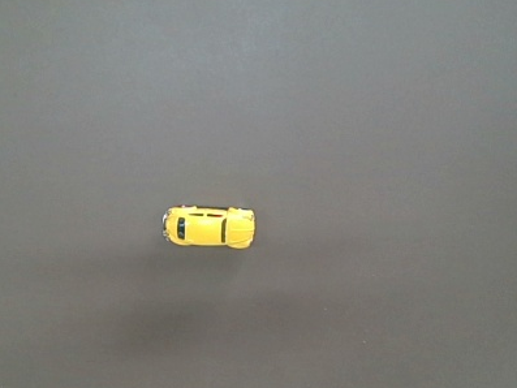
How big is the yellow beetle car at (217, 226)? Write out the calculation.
Physical span ≈ 10.9 cm
Endpoints: (163, 225), (254, 228)
Span in the image = √((254 - 163)² + (228 - 225)²) = 91 px
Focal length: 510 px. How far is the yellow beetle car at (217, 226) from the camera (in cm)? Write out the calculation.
Depth = focal length × physical span / span in the image = 510 × 10.9 / 91 = 61.1 cm
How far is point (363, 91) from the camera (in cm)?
59.0
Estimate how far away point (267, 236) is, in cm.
62.4
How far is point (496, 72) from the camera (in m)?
0.585
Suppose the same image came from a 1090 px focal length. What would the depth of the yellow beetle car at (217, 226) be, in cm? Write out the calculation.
Depth = focal length × physical span / span in the image = 1090 × 10.9 / 91 = 130.6 cm
